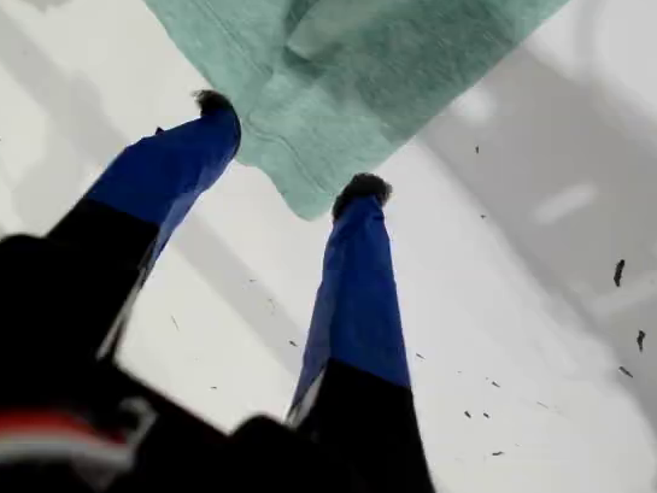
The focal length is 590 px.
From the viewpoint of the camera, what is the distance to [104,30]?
10.11 inches

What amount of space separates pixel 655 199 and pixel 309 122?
4.87 inches

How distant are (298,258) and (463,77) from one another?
12.1 centimetres

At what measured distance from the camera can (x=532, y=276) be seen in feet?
0.744

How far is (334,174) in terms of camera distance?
0.788 ft

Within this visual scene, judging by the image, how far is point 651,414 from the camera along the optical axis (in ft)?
0.774

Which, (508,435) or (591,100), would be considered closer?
(591,100)

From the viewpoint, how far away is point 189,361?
0.374m

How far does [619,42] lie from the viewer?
169 mm

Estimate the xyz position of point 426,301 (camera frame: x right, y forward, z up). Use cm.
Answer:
(4.3, 25.9, -2.4)

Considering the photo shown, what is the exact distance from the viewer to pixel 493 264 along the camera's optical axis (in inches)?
9.12

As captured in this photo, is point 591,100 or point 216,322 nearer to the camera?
point 591,100

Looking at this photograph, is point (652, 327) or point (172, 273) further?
point (172, 273)

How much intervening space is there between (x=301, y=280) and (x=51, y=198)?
16.8cm

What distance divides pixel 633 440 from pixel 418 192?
5.42 inches

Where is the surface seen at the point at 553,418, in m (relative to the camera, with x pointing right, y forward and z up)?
(0.099, 0.262, -0.076)

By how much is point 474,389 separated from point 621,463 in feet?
0.219

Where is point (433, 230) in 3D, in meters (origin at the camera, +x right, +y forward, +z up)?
(0.042, 0.236, 0.006)

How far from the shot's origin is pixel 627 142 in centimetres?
18.3

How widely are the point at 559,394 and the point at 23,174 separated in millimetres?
311

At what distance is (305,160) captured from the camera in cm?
24.3
